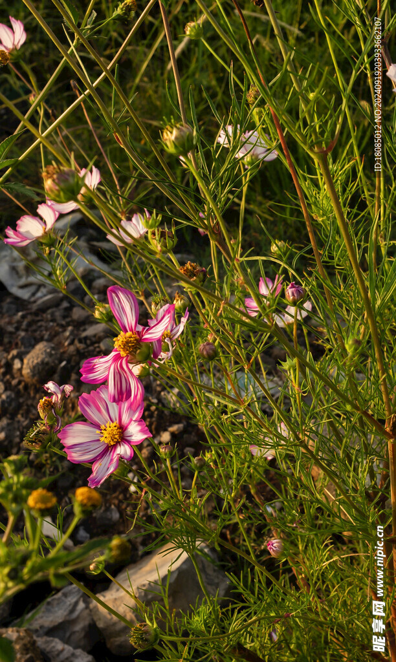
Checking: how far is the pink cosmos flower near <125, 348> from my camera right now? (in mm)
About 398 mm.
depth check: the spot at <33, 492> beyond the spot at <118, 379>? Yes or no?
No.
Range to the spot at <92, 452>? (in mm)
About 456 mm.
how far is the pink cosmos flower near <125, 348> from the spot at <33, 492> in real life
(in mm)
About 114 mm.
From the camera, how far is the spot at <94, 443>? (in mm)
About 462 mm.
